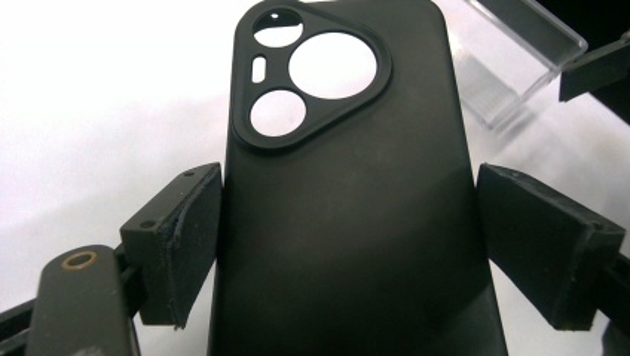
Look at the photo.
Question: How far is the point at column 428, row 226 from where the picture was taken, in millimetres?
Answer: 84 millimetres

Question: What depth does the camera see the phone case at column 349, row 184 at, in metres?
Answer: 0.089 metres

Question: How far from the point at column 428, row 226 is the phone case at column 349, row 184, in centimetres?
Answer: 2.3 centimetres

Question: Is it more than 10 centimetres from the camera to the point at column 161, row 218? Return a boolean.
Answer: false

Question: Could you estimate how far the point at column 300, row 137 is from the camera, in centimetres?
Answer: 9.2 centimetres

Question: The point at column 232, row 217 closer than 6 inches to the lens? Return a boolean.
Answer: true

